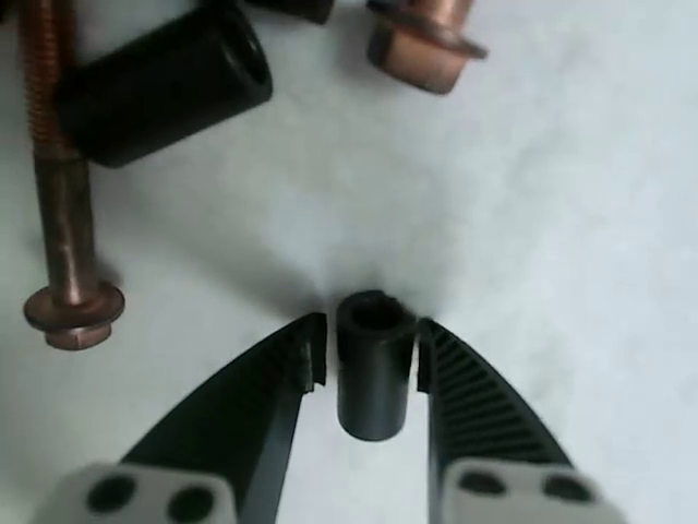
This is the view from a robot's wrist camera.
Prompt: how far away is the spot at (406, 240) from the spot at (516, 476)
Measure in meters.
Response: approximately 0.061 m

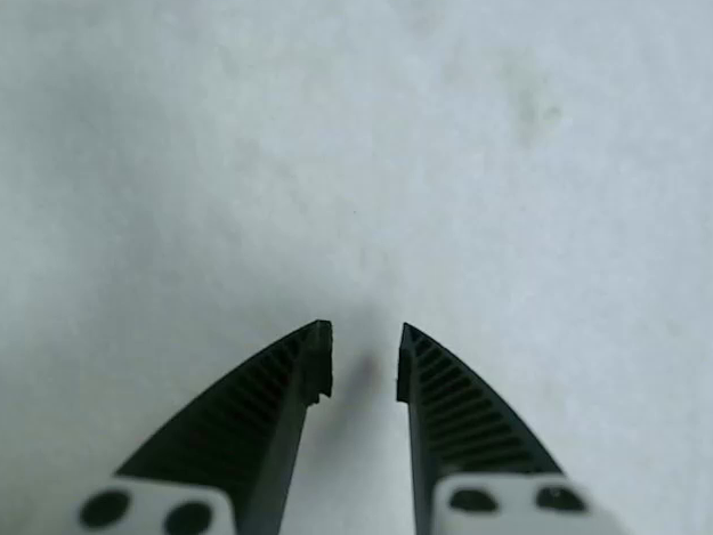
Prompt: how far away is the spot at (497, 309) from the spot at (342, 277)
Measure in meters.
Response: approximately 0.042 m

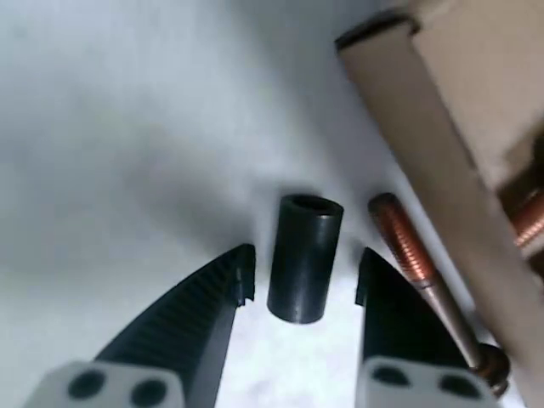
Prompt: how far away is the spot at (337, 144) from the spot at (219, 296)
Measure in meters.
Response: approximately 0.053 m

